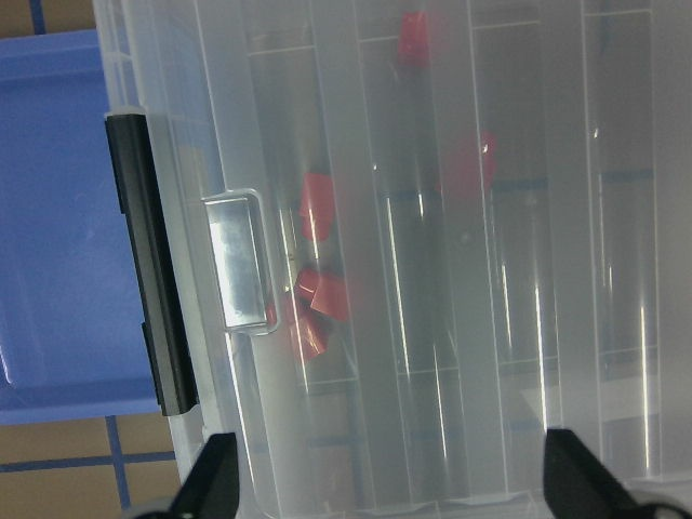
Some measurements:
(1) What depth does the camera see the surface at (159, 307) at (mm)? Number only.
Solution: 236
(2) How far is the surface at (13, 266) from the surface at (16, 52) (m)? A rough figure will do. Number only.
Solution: 0.19
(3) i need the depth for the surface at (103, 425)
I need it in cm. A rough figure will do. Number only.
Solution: 49
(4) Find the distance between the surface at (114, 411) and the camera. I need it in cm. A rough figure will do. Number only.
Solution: 47
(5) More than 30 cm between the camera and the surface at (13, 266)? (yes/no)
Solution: Yes.
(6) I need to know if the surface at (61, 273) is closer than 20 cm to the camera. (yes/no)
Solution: No.
